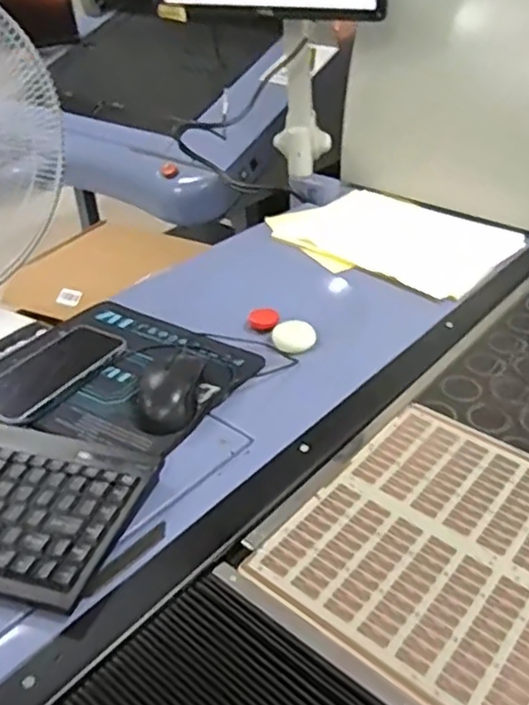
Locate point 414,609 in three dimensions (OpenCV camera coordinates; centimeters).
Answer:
(10.9, 18.4, 48.0)

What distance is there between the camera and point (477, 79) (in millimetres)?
989

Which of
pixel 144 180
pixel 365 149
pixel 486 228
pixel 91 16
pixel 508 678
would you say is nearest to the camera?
pixel 508 678

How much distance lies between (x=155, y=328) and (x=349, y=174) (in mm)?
514

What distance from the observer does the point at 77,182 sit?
1.694m

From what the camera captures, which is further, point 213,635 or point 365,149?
point 365,149

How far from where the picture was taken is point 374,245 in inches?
37.79

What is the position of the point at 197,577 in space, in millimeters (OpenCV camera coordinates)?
(-49, 168, 515)

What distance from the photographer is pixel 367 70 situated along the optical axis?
1.069 meters

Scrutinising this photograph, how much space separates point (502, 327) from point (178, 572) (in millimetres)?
475

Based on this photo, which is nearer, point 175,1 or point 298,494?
point 298,494

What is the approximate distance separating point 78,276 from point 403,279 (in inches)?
31.34

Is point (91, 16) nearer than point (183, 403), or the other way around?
point (183, 403)

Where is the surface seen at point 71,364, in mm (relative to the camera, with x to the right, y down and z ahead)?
(-204, 12, 732)

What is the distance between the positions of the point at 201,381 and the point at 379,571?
0.278 meters

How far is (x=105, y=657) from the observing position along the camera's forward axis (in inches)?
18.44

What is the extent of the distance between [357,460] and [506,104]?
2.190 ft

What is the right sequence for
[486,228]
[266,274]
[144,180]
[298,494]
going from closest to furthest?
[298,494]
[266,274]
[486,228]
[144,180]

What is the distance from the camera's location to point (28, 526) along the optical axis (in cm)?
53.5

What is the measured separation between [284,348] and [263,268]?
16.5 centimetres

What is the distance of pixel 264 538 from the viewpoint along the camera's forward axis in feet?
1.773

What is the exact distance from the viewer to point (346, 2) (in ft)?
3.085

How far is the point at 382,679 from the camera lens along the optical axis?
1.456 ft
